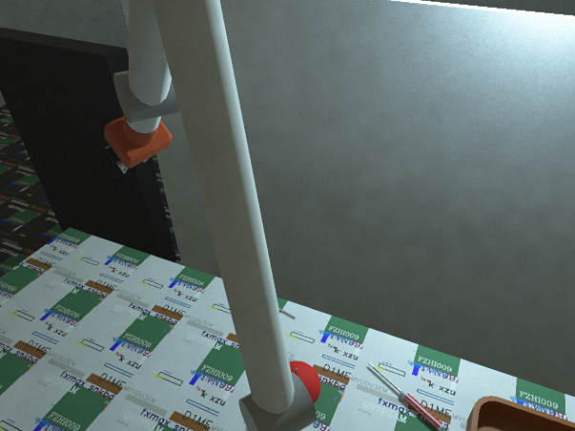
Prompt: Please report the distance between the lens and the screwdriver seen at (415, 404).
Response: 619 millimeters

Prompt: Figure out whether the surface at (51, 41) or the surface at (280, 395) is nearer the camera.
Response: the surface at (280, 395)

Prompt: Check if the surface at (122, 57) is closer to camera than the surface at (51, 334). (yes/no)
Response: no

